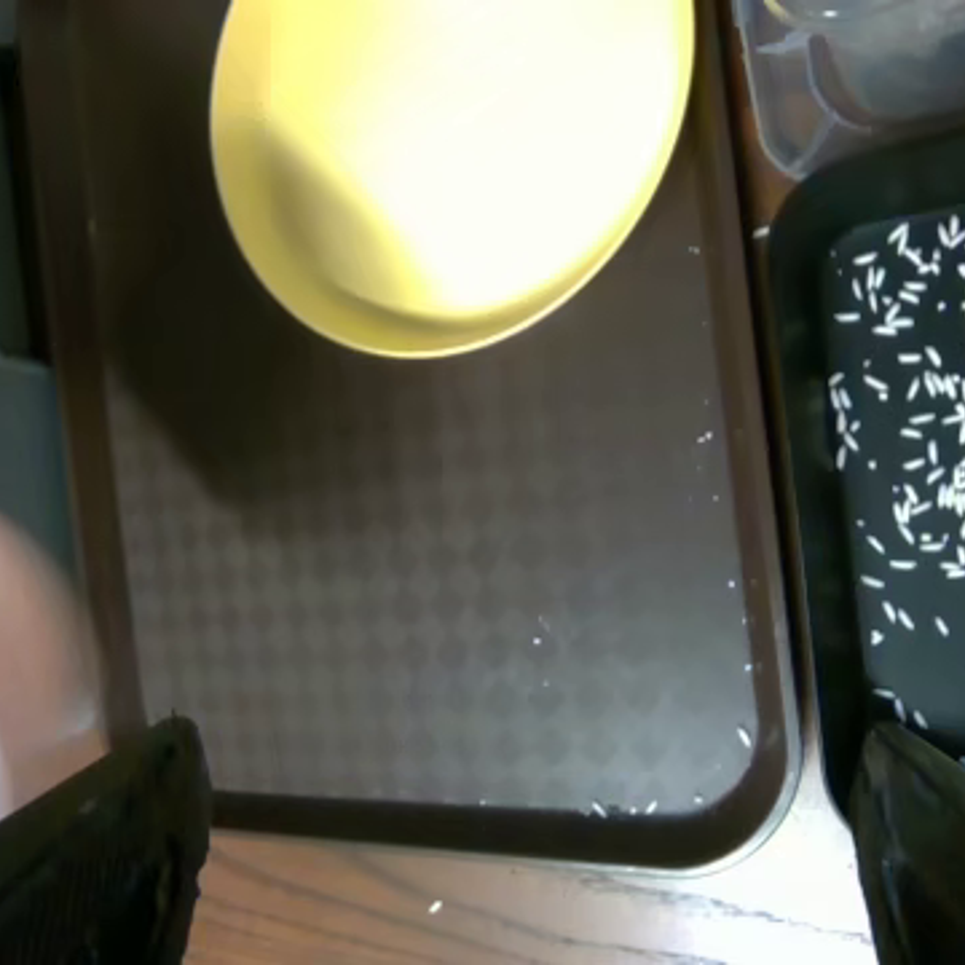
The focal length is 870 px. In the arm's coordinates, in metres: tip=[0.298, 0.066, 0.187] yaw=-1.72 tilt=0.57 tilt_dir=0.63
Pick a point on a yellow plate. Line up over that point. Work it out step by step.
Yellow plate: at (448, 130)
Where the gripper would land: (775, 573)
Error right in the image: about -0.114 m
Error up in the image: about 0.151 m
Image right, in the arm's axes = (cos(yaw), sin(yaw)) = (cos(-1.72), sin(-1.72)) = (-0.149, -0.989)
Image up, in the arm's axes = (-sin(yaw), cos(yaw)) = (0.989, -0.149)
Move = error right * image right + error up * image up = -0.114 * (-0.149, -0.989) + 0.151 * (0.989, -0.149) = (0.166, 0.090) m
Target = tip + move = (0.298, 0.066) + (0.166, 0.090) = (0.464, 0.156) m
Length of the move = sqrt(0.166^2 + 0.090^2) = 0.189 m
Lined up before moving (within 0.02 m)? 0.189 >= 0.02, so no
